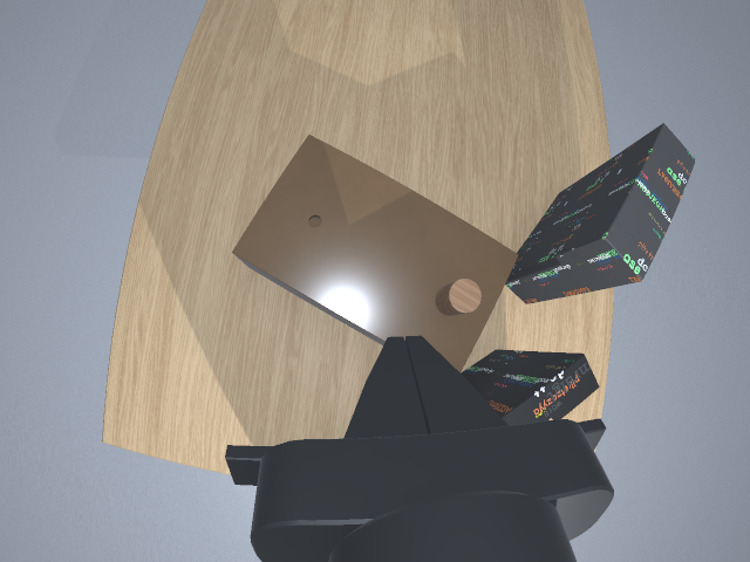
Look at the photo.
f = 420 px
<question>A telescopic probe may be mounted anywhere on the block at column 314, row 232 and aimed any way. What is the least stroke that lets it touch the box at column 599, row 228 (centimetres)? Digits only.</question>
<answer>1.4</answer>
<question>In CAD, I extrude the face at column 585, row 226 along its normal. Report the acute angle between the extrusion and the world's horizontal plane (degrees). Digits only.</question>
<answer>0</answer>
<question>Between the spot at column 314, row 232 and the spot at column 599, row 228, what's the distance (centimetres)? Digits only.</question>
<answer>21.5</answer>
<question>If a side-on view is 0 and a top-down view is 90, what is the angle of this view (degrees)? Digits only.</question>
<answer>80</answer>
